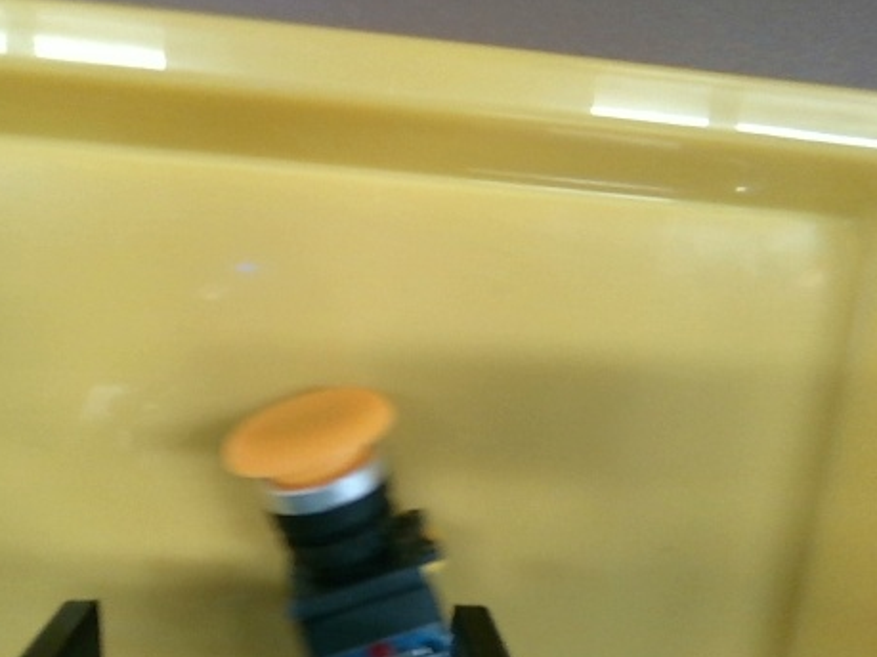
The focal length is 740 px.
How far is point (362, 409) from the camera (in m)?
0.172
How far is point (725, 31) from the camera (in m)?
0.179
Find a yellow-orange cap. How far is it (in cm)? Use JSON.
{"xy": [316, 434], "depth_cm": 16.6}
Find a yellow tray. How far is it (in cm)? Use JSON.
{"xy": [41, 237], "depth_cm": 17.5}
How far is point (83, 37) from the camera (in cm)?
14.3
